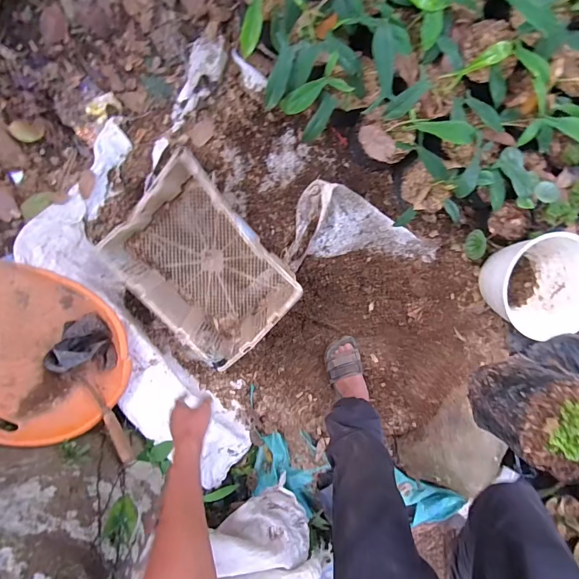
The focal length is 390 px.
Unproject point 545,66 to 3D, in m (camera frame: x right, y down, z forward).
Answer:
(0.591, -0.516, 0.891)

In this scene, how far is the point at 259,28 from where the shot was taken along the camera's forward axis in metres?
0.93

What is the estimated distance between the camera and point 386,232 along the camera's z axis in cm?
117.1

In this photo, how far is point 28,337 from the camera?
1.01 metres

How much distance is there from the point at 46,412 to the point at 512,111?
1445 millimetres

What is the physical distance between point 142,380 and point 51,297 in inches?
12.78

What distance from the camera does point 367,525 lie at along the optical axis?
641mm

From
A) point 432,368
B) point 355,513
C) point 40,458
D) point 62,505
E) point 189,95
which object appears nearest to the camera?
point 355,513

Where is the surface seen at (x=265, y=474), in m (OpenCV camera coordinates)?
(-0.078, 0.599, 1.249)

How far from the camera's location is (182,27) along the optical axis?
1.08 metres

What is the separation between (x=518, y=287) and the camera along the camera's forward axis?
1228 millimetres

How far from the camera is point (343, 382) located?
123.1 centimetres

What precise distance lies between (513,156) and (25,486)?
1.39 metres

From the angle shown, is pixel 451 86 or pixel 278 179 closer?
pixel 451 86

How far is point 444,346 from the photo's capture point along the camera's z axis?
1258 mm

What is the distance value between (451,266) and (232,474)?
0.95 m

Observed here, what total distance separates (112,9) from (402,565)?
1.42 meters

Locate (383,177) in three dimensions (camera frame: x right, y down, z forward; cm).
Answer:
(27.1, -32.2, 110.9)

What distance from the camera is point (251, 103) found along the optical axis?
44.24 inches

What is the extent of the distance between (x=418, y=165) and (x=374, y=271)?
0.33m

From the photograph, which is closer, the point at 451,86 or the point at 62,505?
the point at 62,505

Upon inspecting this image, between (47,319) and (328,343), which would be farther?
(328,343)

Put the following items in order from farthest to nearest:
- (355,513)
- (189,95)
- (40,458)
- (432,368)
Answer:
(432,368) > (189,95) > (40,458) > (355,513)
